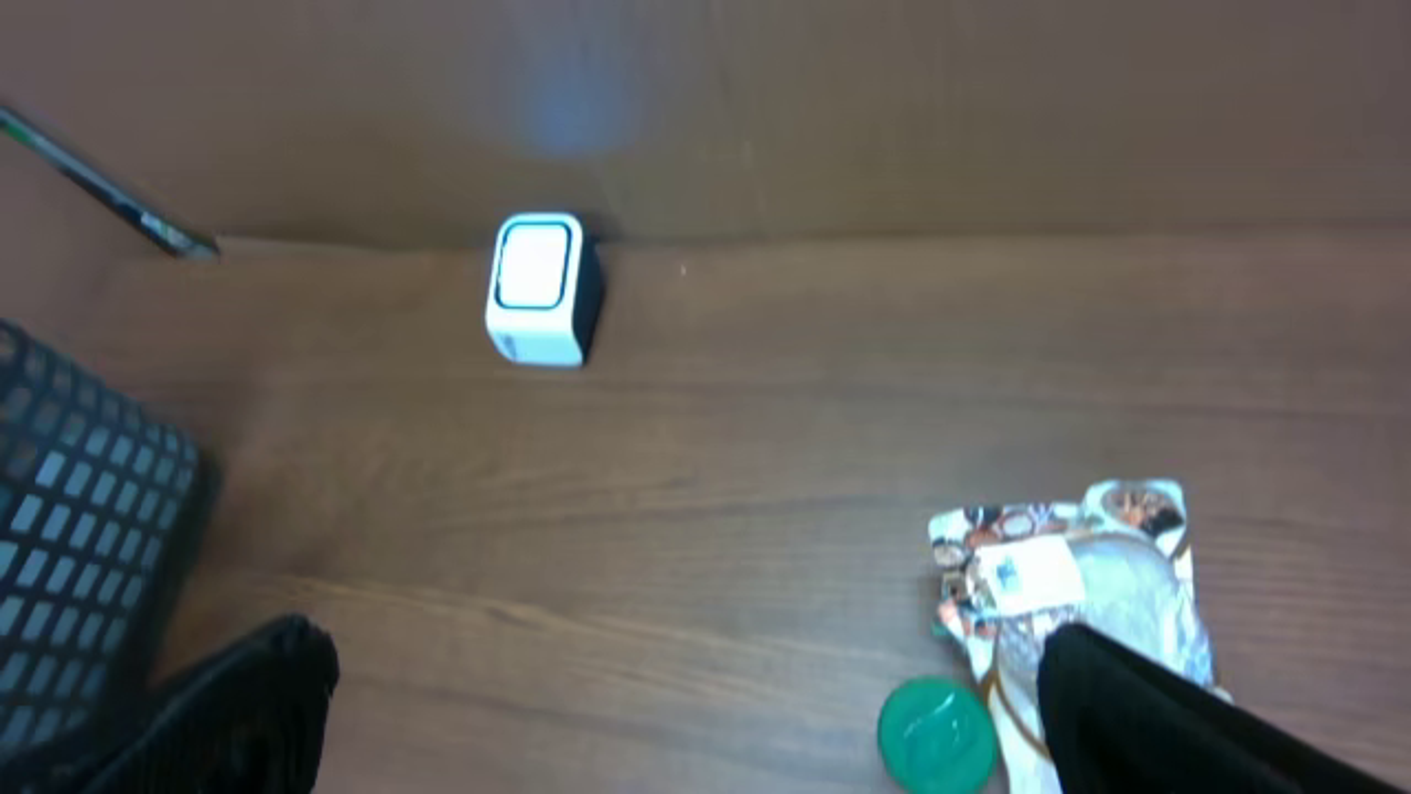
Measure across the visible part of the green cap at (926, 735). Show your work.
Physical size ≈ 6.4 cm
Edge pixels: (878, 735), (995, 735)
Size in pixels = 995 - 878 = 117 px
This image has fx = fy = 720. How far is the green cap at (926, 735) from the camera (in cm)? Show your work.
Depth = focal length × physical size / size in pixels = 720 × 6.4 / 117 = 39.4 cm
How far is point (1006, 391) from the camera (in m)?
0.58
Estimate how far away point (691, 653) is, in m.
0.54
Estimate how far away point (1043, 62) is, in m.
0.50
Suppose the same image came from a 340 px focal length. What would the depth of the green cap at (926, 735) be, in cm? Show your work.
Depth = focal length × physical size / size in pixels = 340 × 6.4 / 117 = 18.6 cm
